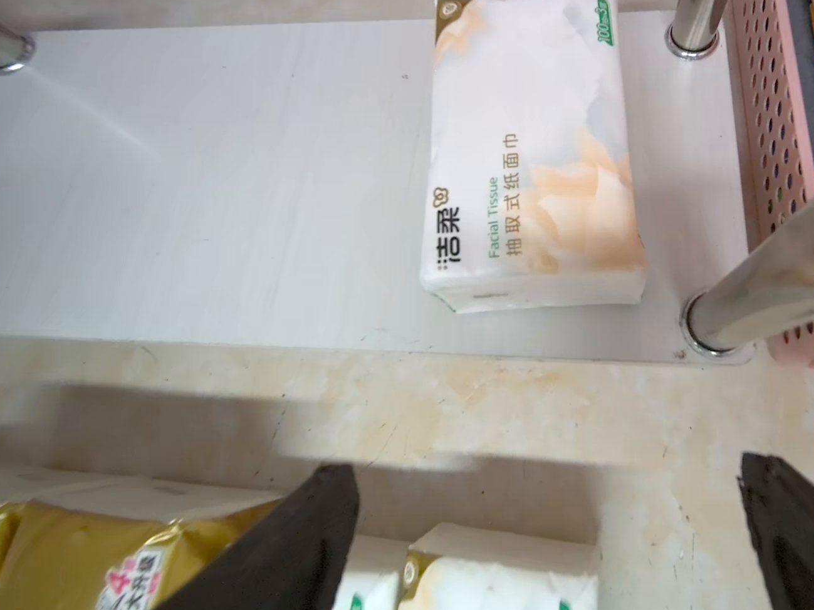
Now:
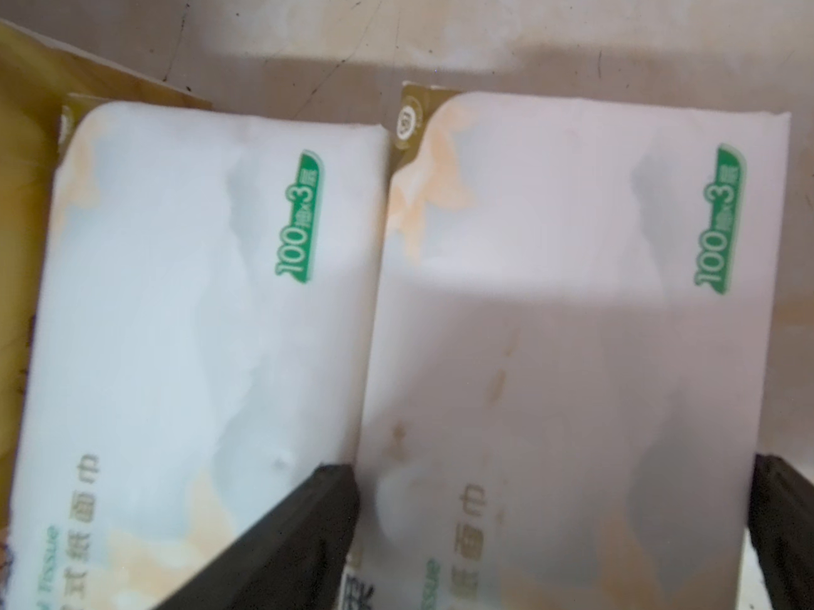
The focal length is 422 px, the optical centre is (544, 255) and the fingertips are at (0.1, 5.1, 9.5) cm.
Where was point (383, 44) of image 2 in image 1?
[396, 452]
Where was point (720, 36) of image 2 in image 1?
[593, 451]
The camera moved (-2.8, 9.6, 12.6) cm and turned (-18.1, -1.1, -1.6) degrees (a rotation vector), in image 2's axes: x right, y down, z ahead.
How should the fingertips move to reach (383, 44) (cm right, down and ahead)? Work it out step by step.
Match in image 1: (396, 452)
Lens distortion: small, but non-square pixels can throw off triangulation
Estimated depth: about 15.4 cm
Right of the camera: about -5.9 cm
Down from the camera: about -7.2 cm
Offset = (right, down, depth) - fingertips = (-5.9, -7.2, 15.4) - (0.1, 5.1, 9.5) = (-6.0, -12.3, 5.9) cm
Is that point where the fingertips would close? no
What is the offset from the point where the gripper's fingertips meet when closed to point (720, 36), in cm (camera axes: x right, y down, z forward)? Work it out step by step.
Match in image 1: (593, 451)
Lens distortion: small, but non-square pixels can throw off triangulation
Estimated depth: about 14.3 cm
Right of the camera: about 6.0 cm
Down from the camera: about -7.0 cm
Offset = (right, down, depth) - fingertips = (6.0, -7.0, 14.3) - (0.1, 5.1, 9.5) = (5.9, -12.1, 4.8) cm
Is that point where the fingertips would close? no
